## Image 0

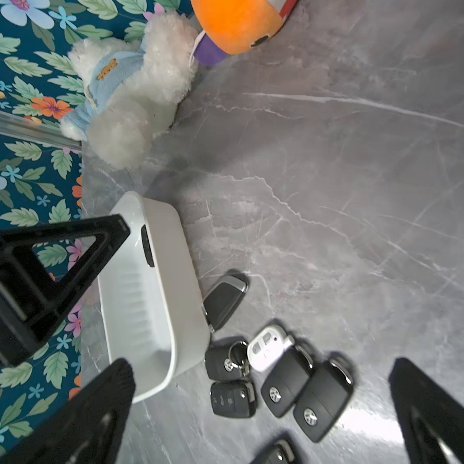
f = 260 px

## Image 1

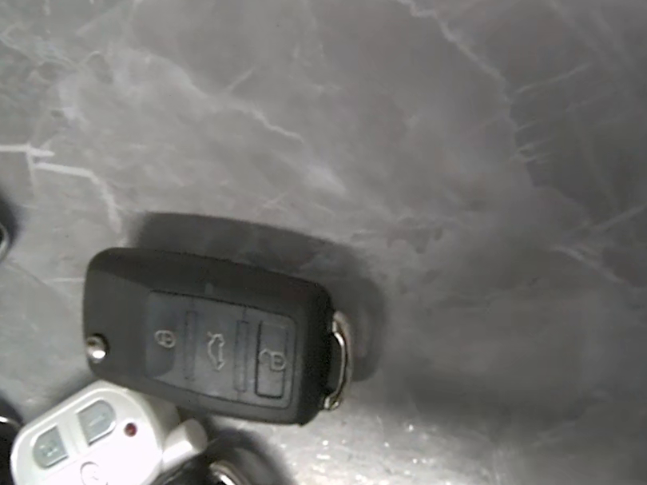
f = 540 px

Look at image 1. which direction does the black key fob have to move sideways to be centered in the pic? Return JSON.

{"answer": "right"}

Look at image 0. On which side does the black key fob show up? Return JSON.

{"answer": "right"}

